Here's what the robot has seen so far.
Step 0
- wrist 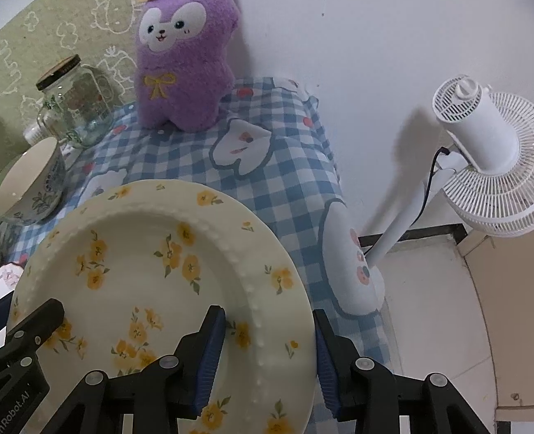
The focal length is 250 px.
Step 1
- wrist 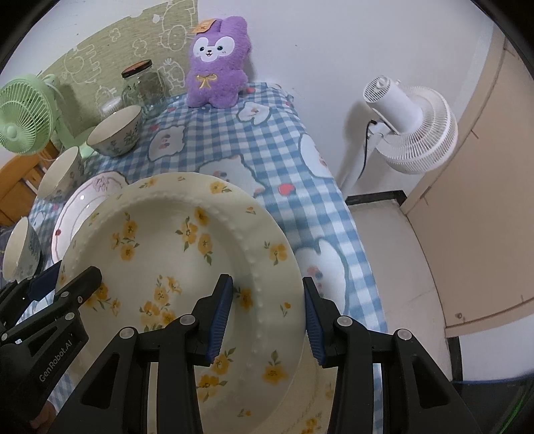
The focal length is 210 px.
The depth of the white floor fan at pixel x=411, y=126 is 39 cm.
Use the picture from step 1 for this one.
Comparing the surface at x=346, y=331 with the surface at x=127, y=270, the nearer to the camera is the surface at x=346, y=331.
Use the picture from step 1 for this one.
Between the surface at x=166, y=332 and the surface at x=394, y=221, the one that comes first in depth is the surface at x=166, y=332.
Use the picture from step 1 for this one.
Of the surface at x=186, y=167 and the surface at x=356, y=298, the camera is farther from the surface at x=186, y=167.
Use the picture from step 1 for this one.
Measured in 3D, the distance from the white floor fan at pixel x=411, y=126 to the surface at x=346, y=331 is 56 cm.
